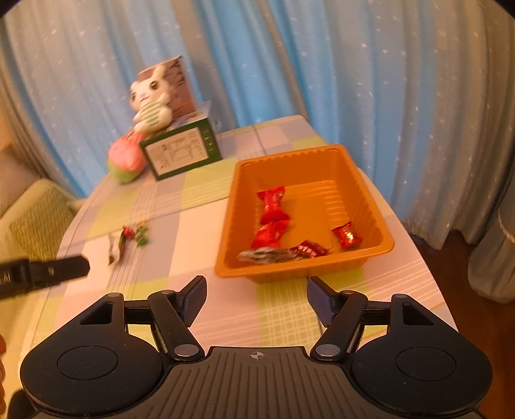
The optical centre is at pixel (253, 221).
### Give the position of the red packet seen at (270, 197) in the camera frame (x right, y down, z forward), in centimetres.
(2.5, -4.5, 41.3)

